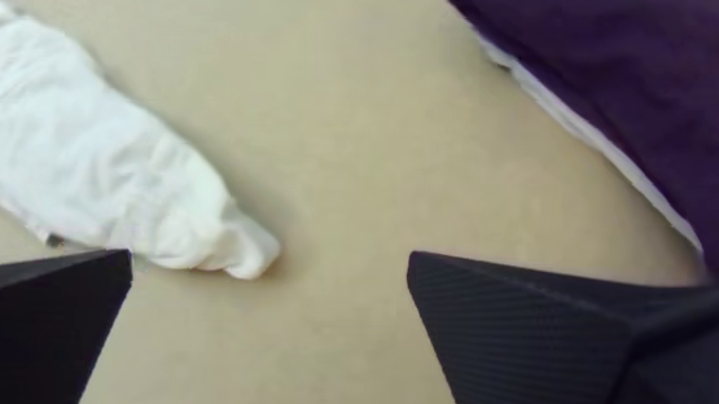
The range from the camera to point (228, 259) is 26.0 cm.
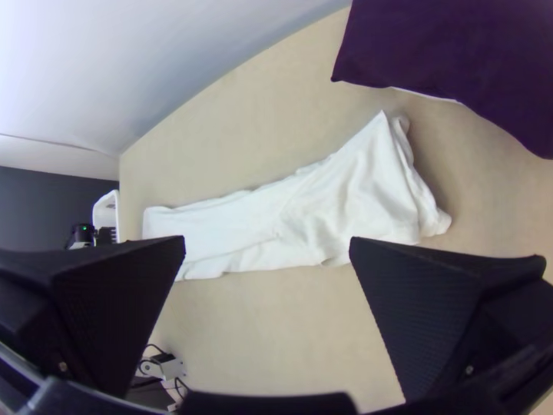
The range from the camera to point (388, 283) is 7.9 cm.
